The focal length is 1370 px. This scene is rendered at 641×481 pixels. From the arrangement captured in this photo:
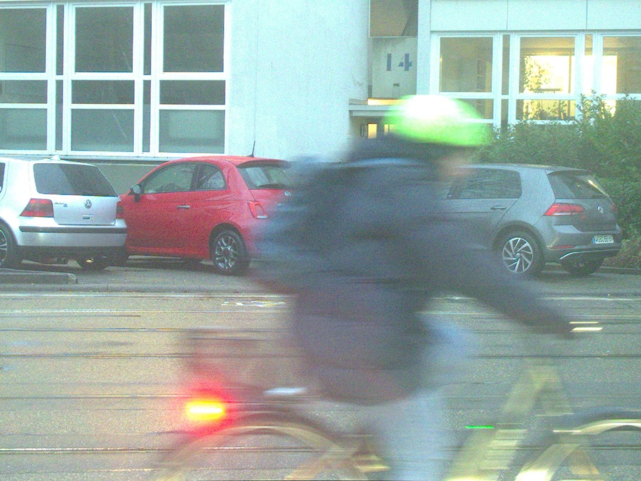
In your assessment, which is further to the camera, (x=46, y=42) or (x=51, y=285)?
(x=46, y=42)

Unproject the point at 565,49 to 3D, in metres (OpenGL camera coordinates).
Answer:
(6.27, 4.86, -35.24)

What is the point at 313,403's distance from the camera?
156 inches

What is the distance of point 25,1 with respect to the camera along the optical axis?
1026 inches

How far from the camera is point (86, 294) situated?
14.5 m

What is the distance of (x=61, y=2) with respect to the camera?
85.1 ft

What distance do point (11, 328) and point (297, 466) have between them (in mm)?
7455

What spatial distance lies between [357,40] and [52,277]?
1647cm

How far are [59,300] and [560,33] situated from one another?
60.4ft

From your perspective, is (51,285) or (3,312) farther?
(51,285)

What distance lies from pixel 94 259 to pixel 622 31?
1600 cm

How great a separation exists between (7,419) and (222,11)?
20.8m

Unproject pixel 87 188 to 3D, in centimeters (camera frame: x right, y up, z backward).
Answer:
(-285, 64, -1674)

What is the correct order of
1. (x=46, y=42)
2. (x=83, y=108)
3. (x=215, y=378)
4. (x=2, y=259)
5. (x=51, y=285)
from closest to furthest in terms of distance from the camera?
(x=215, y=378) < (x=51, y=285) < (x=2, y=259) < (x=83, y=108) < (x=46, y=42)

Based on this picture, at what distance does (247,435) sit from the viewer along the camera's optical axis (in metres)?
3.91

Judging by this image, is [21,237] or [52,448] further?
[21,237]

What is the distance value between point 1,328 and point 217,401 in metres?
7.53

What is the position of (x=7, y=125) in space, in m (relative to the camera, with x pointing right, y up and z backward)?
(-6.09, 2.21, -26.59)

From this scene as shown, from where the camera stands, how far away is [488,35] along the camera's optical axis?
30369mm

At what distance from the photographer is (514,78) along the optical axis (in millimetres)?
30335

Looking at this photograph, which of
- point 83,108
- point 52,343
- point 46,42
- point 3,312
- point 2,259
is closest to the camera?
point 52,343

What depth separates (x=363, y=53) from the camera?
3078 centimetres

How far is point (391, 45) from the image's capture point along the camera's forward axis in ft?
105
